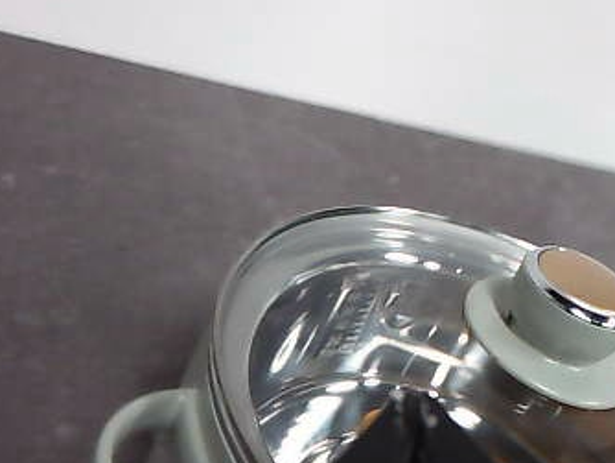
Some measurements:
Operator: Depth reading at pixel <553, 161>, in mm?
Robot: About 955 millimeters
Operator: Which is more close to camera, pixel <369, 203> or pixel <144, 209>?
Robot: Pixel <144, 209>
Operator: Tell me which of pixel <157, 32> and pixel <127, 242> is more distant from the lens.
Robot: Pixel <157, 32>
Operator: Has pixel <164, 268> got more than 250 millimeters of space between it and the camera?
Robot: Yes
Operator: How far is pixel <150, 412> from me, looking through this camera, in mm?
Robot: About 281 millimeters
